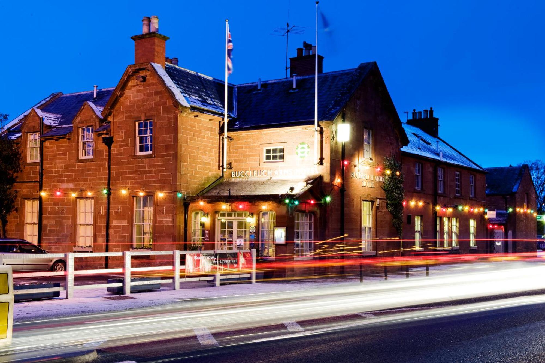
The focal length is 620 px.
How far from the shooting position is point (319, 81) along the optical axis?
29734 mm

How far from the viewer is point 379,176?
100ft

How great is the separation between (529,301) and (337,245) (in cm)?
1195

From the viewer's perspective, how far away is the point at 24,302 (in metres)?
15.2

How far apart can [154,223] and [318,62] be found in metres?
12.2

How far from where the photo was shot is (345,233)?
27.6 metres

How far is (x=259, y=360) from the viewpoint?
8.30 metres

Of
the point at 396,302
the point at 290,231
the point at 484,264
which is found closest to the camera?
the point at 396,302

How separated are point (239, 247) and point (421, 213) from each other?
13.3 metres

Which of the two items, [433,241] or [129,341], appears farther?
[433,241]

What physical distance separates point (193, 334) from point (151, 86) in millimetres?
18308

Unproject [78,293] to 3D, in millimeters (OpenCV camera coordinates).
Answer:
(-5388, 3109, 17234)

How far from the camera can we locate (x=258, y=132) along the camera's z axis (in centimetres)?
2789

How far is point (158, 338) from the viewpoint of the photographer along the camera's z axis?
9984mm

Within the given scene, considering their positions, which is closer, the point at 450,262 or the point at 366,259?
the point at 366,259

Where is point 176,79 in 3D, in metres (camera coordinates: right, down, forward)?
(-4.28, -4.55, 27.73)

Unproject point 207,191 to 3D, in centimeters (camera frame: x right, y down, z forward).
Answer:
(-283, 44, 2709)

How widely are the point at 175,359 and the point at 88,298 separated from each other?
838 centimetres

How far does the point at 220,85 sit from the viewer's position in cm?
3145

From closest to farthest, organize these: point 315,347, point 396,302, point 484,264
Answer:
1. point 315,347
2. point 396,302
3. point 484,264

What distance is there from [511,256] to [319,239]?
1788cm

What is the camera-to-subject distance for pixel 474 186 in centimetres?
4203

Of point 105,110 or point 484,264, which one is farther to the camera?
point 484,264
